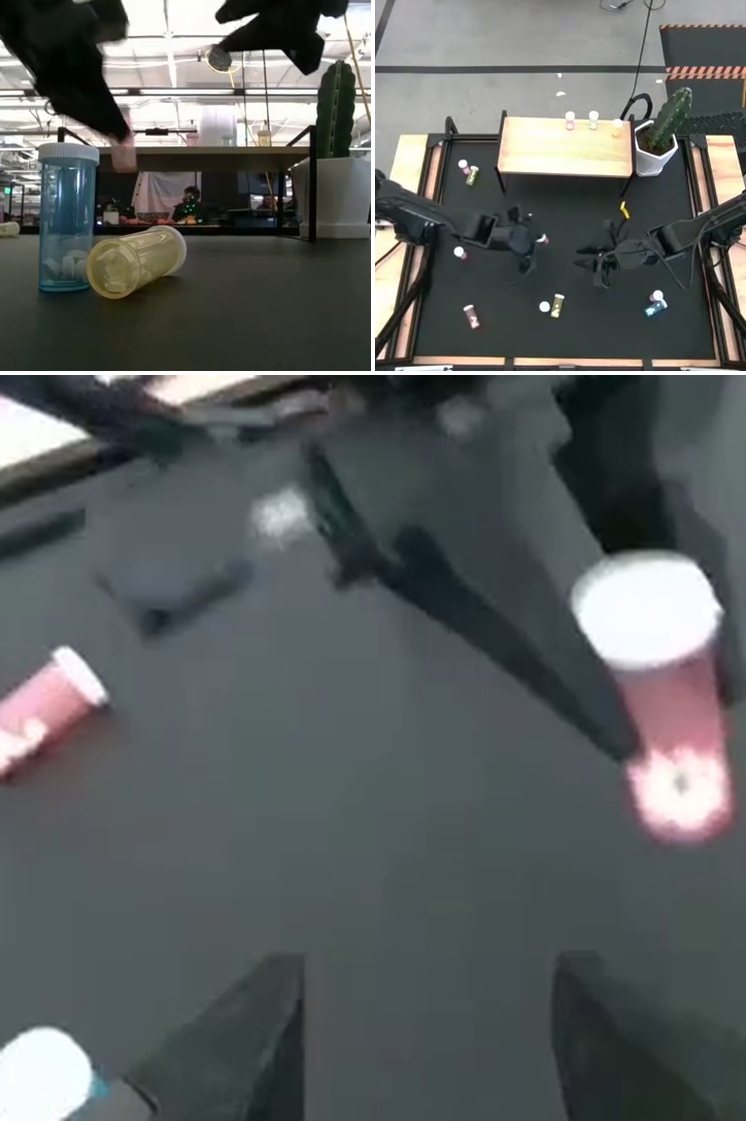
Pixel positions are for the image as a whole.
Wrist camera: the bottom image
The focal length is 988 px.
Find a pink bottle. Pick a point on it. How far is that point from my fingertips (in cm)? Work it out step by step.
Where the fingertips would meet: at (429, 991), depth ≈ 10.9 cm
Pink bottle: at (671, 698), depth ≈ 20.7 cm
Forward = object depth - fingertip depth = 20.7 - 10.9 = 9.8 cm
Right of the fingertips ≈ 6.1 cm
Down from the fingertips ≈ -4.4 cm
Total distance = √(forward² + right² + down²) = √(9.8² + 6.1² + (-4.4)²) = 12.4 cm
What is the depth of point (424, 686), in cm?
40.6
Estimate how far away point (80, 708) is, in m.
0.45
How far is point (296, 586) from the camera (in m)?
0.47
